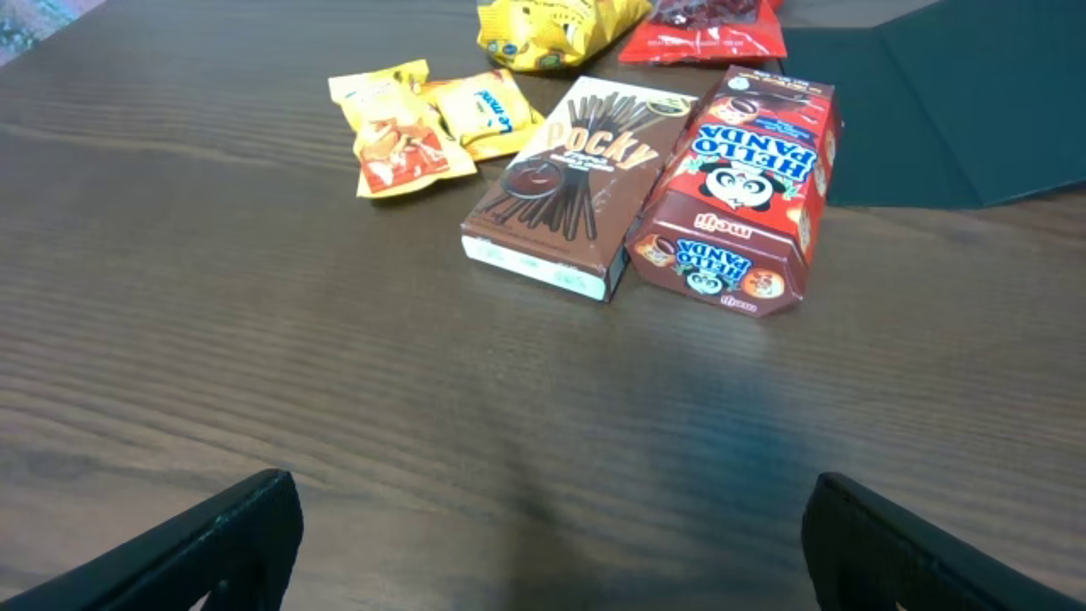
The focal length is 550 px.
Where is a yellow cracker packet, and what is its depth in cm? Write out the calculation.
Position in the image: (540, 34)
Opposite edges: (479, 35), (620, 35)
Apparent span = 620 - 479 = 141 px
Physical span ~ 10.0 cm
Distance = focal length * physical span / apparent span = 550 * 10.0 / 141 = 39.0 cm
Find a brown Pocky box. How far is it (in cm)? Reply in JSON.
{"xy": [545, 228], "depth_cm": 26.2}
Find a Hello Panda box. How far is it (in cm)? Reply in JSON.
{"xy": [722, 238], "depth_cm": 23.5}
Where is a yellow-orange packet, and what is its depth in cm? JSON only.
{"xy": [487, 112], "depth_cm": 32.5}
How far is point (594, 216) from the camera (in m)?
0.264
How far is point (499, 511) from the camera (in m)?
0.208
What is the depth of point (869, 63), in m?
0.388
